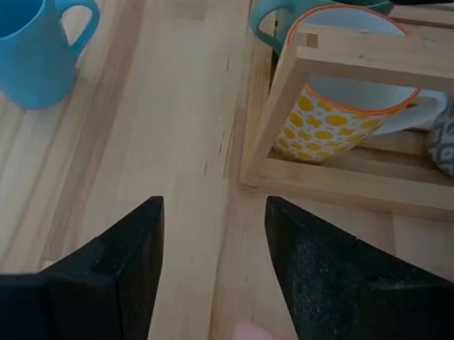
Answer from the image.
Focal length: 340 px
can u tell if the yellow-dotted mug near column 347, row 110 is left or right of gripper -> Looks like right.
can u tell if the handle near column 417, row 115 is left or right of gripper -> Looks like right.
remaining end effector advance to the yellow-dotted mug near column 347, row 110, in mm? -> Estimated 93 mm.
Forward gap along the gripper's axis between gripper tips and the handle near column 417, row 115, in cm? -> 13.0 cm ahead.
